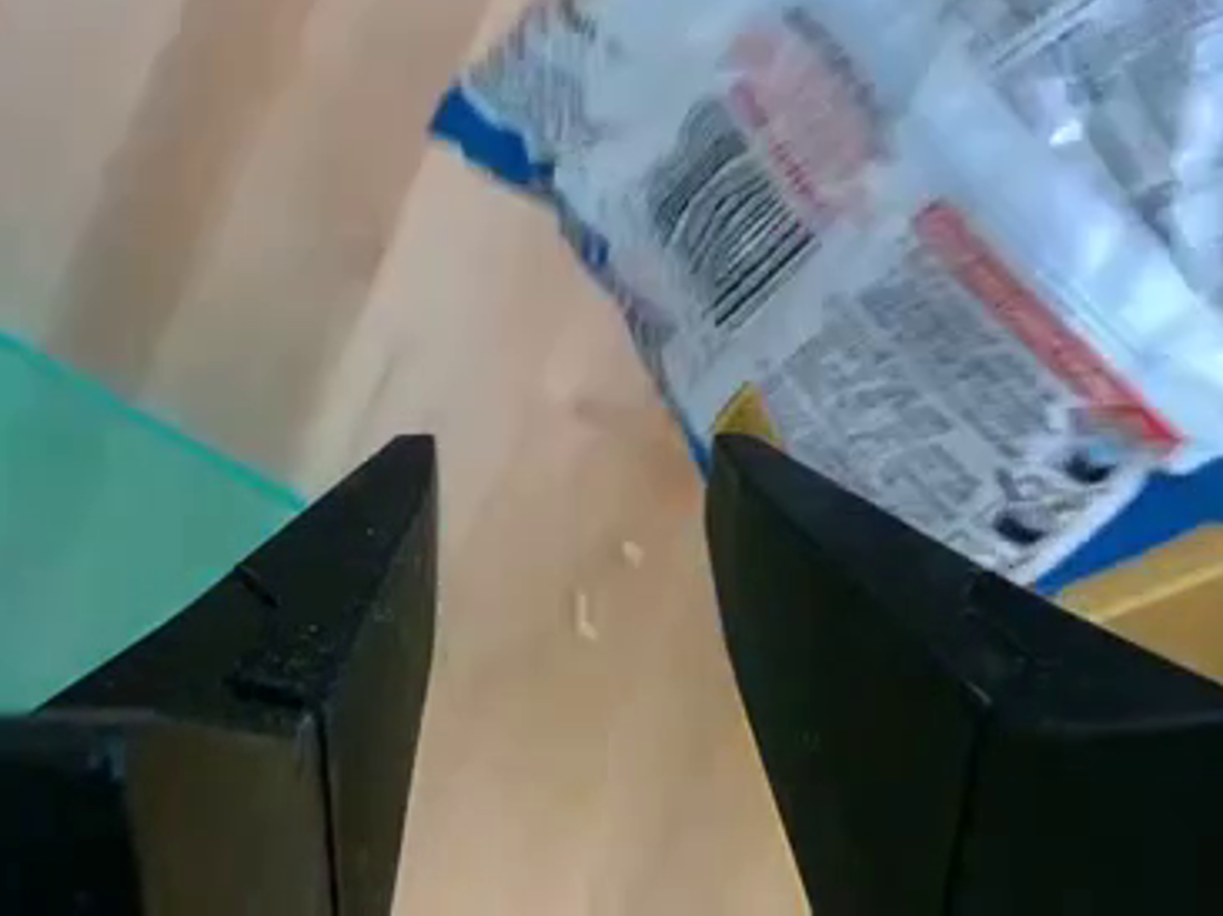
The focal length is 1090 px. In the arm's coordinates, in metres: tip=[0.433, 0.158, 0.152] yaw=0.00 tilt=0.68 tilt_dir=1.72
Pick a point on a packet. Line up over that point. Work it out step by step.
Packet: pixel (1004, 285)
Spot straight below the gripper: (613, 588)
Gap right in the image ≈ 0.042 m
Gap up in the image ≈ 0.021 m
Image right, in the arm's axes = (cos(yaw), sin(yaw)) = (cos(0.00), sin(0.00)) = (1.000, 0.000)
Image up, in the arm's axes = (-sin(yaw), cos(yaw)) = (0.000, 1.000)
Move = gap right × image right + gap up × image up = 0.042 × (1.000, 0.000) + 0.021 × (0.000, 1.000) = (0.042, 0.021) m
New position = tip + move = (0.433, 0.158) + (0.042, 0.021) = (0.475, 0.179) m
Distance to move = √(0.042² + 0.021²) = 0.047 m
Already lined up (within 0.02 m)? 0.047 ≥ 0.02, so no
